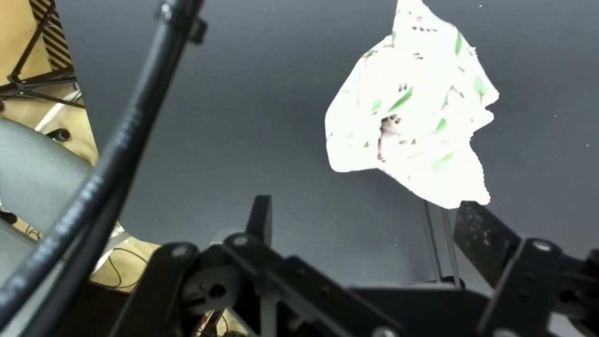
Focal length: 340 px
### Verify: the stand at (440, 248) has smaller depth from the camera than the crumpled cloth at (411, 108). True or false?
False.

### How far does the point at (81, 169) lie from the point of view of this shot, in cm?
It's about 122.9 cm away.

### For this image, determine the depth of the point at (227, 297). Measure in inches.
Around 4.6 in.

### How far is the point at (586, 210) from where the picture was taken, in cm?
Around 46.1 cm.

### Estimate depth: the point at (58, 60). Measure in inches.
The camera is 51.7 in from the point at (58, 60).

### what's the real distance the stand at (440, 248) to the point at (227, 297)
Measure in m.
roughly 0.506 m

